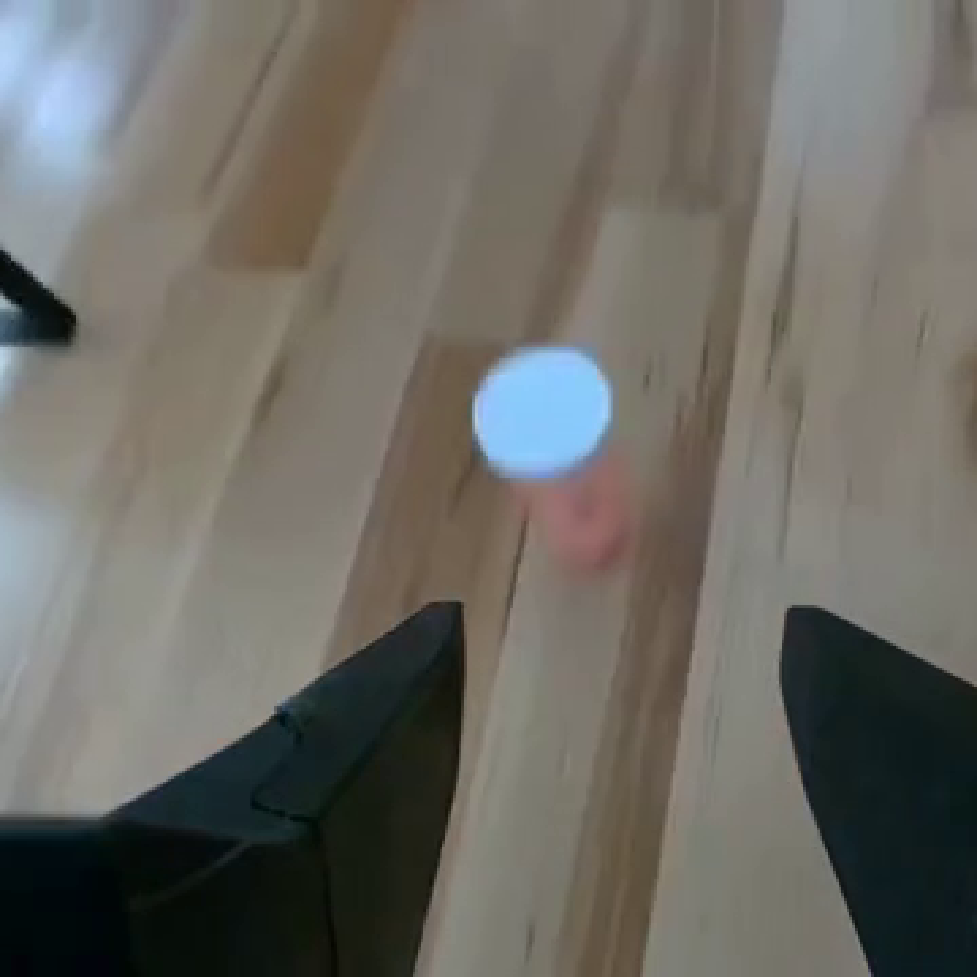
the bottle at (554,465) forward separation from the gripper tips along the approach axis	55 millimeters
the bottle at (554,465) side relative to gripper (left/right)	left
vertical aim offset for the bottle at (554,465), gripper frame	6 millimeters up
